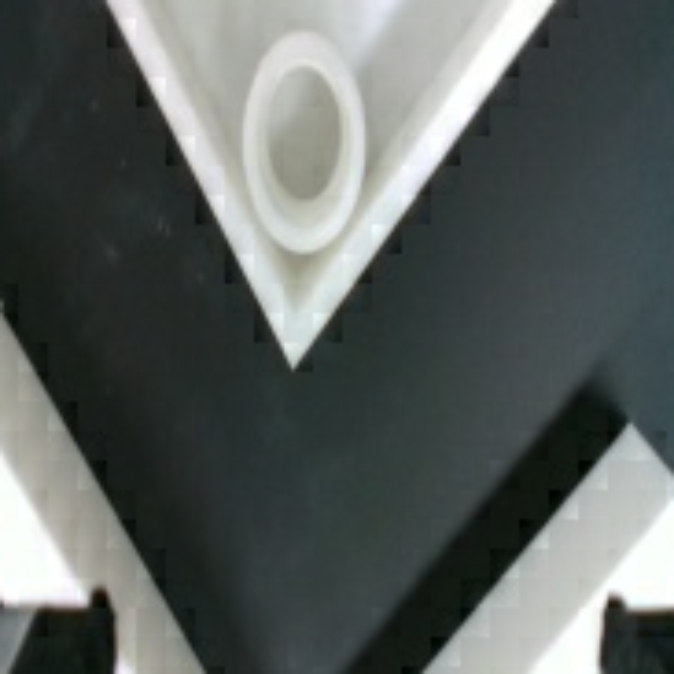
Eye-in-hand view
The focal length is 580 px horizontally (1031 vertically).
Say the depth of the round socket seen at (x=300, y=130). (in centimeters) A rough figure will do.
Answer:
I'd say 18 centimeters.
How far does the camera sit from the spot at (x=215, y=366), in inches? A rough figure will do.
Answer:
Depth: 7 inches.
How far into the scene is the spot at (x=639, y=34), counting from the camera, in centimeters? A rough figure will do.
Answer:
18 centimeters or so.
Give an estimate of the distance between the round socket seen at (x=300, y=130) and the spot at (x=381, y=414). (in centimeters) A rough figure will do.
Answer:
Roughly 6 centimeters in a straight line.
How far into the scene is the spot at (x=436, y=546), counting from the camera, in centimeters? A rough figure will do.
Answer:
That's 21 centimeters.
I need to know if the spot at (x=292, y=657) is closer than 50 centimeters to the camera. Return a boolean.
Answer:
True
